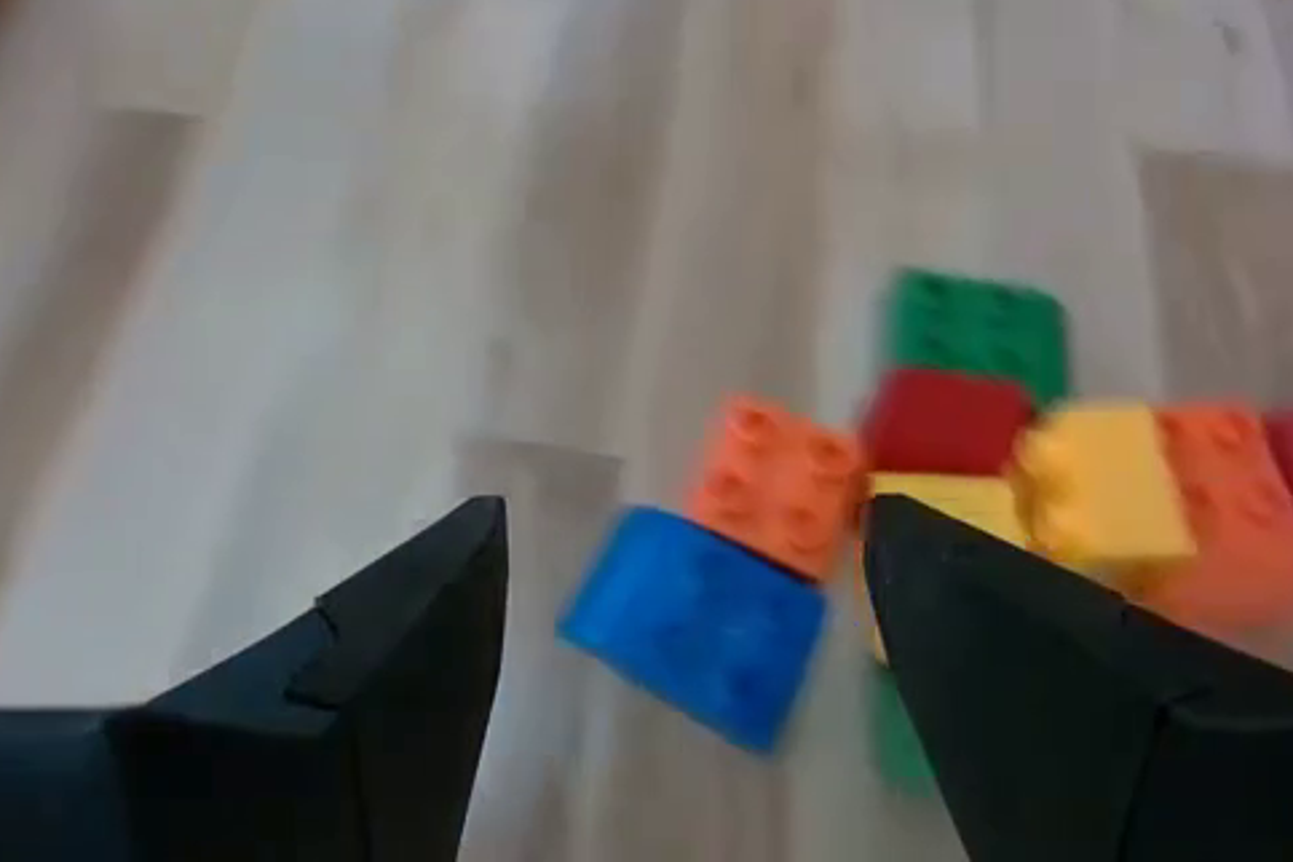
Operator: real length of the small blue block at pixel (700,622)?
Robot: 4.7 cm.
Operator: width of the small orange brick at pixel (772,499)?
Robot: 3.4 cm.
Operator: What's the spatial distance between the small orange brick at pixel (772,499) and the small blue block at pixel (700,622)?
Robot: 3.2 cm.
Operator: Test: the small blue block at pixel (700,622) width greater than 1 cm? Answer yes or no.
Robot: Yes.
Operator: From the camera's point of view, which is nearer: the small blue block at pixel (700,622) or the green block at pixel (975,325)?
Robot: The small blue block.
